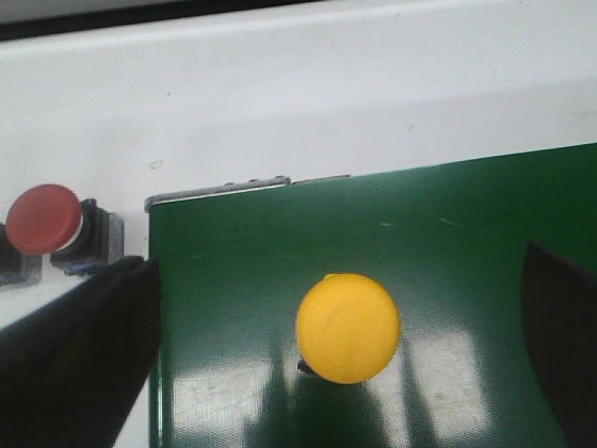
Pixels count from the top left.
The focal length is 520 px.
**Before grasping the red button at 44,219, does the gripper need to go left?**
Yep.

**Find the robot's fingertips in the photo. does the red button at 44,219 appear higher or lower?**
Higher.

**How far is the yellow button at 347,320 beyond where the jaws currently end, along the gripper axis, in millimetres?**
Approx. 42 mm.

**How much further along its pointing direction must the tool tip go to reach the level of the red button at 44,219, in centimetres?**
Approx. 15.3 cm.

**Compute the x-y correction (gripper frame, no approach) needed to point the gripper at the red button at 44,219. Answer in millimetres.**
Left 152 mm, down 48 mm.

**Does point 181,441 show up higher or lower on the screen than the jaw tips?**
Lower.

